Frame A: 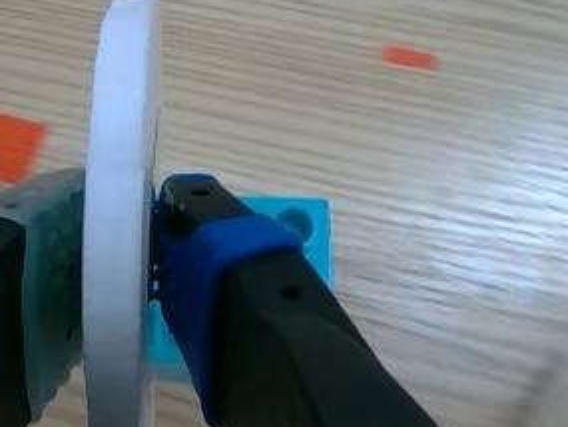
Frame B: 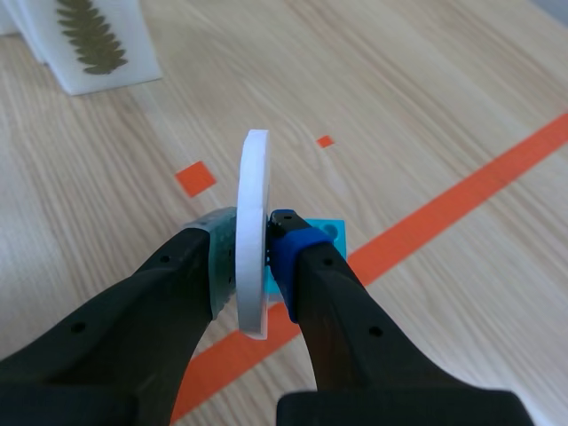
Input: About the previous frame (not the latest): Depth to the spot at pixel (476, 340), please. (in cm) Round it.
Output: 21 centimeters.
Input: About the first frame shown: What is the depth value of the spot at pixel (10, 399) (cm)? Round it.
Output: 10 centimeters.
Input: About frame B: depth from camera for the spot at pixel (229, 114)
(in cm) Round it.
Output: 24 centimeters.
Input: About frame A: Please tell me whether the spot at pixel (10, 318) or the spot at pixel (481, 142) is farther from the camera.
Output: The spot at pixel (481, 142).
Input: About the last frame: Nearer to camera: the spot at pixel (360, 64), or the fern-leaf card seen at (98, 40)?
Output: The fern-leaf card seen at (98, 40).
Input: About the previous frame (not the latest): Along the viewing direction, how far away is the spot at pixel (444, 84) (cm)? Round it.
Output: 23 centimeters.
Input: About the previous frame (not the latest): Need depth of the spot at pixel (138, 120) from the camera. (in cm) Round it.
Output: 9 centimeters.
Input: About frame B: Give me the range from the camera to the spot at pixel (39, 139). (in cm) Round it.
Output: 22 centimeters.
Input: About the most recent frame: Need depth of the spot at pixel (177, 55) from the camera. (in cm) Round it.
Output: 27 centimeters.
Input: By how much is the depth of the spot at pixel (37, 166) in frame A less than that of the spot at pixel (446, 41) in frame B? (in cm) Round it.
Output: 9 centimeters.
